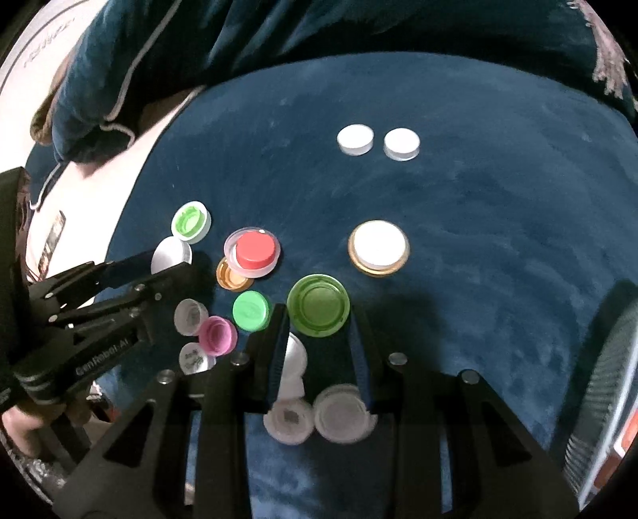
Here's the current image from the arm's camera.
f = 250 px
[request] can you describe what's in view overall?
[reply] a bunch of plastic caps and lids in white, clear, green, pink, red and gold are spread over a dark blue velvety surface. most are clustered on the left and near the gripper, with a few white ones set apart toward the upper right. a dark teal cushion with a tassel sits at the top, and black gripper parts reach in from the bottom and left.
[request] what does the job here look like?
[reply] sorting or gathering bottle caps and lids
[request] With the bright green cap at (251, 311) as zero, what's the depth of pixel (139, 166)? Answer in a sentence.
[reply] Along the optical axis, pixel (139, 166) is offset behind the bright green cap at (251, 311) by 0.118 m.
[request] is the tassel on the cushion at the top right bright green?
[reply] no, the tassel is a pale pinkish colour.
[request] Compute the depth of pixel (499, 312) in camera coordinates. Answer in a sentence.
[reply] The camera sees pixel (499, 312) at a depth of 0.132 m.
